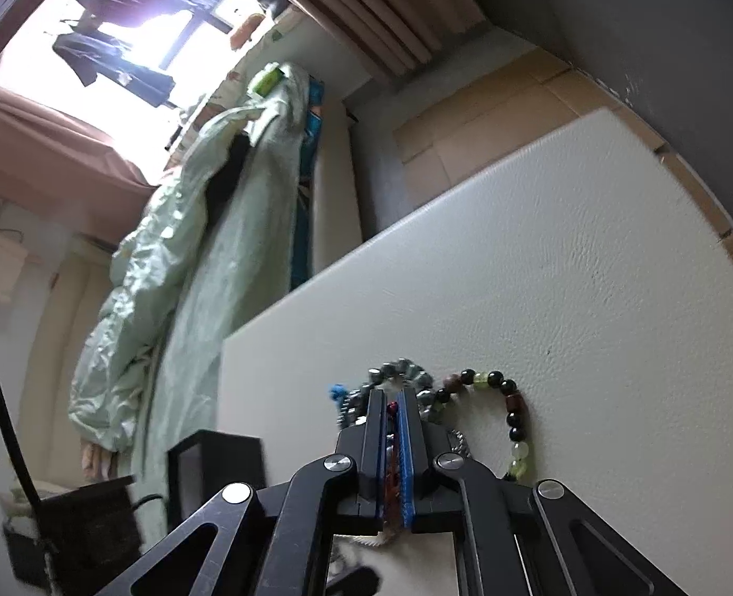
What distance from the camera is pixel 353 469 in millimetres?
71

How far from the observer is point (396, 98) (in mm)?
1227

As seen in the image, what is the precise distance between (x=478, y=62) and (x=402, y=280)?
4.081 ft

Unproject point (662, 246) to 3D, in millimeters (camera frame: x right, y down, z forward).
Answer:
(131, -26, 99)

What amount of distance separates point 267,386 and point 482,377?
0.641 ft

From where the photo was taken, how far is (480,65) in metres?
0.948

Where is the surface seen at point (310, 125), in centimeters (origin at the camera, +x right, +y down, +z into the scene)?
(-17.9, -53.8, 90.3)

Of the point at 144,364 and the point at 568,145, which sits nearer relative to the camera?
the point at 568,145

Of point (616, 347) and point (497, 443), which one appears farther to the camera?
point (497, 443)

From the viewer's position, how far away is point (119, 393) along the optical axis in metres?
0.729

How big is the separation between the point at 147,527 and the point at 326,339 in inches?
25.80

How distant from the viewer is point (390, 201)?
3.203ft

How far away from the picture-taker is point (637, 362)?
96 mm

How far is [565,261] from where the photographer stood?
0.441 feet

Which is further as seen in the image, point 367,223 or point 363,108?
point 363,108

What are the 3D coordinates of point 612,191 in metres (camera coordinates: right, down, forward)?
(0.123, -0.057, 0.123)

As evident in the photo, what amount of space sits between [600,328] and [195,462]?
0.346 meters

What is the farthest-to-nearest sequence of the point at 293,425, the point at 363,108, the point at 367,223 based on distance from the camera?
the point at 363,108 > the point at 367,223 > the point at 293,425

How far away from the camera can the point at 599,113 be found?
0.451 feet

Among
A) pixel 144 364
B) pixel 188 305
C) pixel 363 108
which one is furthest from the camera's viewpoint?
pixel 363 108

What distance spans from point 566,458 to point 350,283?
0.596 feet

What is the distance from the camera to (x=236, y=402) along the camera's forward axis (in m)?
0.298

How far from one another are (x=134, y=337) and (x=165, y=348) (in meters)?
0.196
